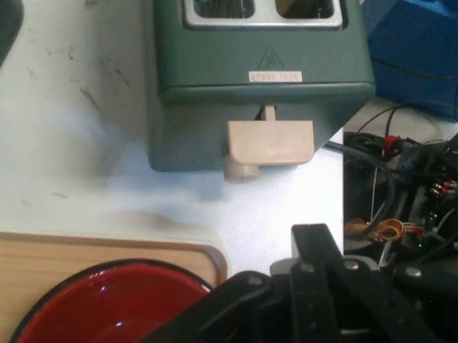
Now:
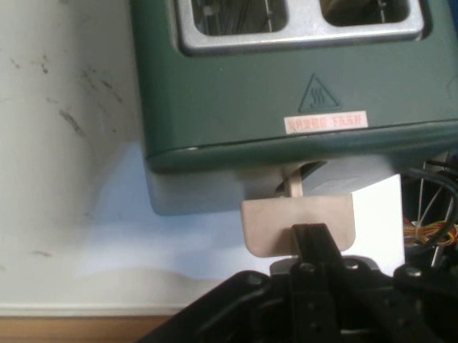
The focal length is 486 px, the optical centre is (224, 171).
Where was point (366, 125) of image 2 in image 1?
[301, 80]
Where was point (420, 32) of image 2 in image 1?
[340, 26]
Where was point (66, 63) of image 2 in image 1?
[87, 53]
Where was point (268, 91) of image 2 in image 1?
[240, 54]
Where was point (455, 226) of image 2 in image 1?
[401, 223]
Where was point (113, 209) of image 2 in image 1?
[118, 165]
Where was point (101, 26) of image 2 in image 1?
[116, 28]
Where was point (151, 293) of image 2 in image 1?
[145, 230]
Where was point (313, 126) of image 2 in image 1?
[267, 78]
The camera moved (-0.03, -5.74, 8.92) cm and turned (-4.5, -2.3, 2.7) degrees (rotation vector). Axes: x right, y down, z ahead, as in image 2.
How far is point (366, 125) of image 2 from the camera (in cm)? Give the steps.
Same point in image 1: (301, 80)
Lens distortion: small
Corrected for the turn = (301, 80) rotated by (4.5, 2.3, -2.7) degrees = (317, 35)
Shift in y = 35 − 125 = -90 px
Pixels from centre = 35 − 171 = -136 px
Depth = (focal length × move down − pixels from centre × move ahead) ÷ shift = (486 × (-5.74) − (-136) × 8.92) ÷ (-90) = (-2789.64 − (-1213.12)) ÷ (-90) = -1576.52 ÷ (-90) = 17.5 cm
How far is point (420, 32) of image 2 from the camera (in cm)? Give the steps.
Same point in image 1: (340, 26)
Lens distortion: small
Corrected for the turn = (340, 26) rotated by (4.5, 2.3, -2.7) degrees = (356, -24)
Shift in x = 356 − 420 = -64 px
Pixels from centre = 356 − 224 = 132 px
Depth = (focal length × move right − pixels from centre × move ahead) ÷ shift = (486 × (-0.03) − 132 × 8.92) ÷ (-64) = (-14.58 − 1177.44) ÷ (-64) = -1192.02 ÷ (-64) = 18.6 cm
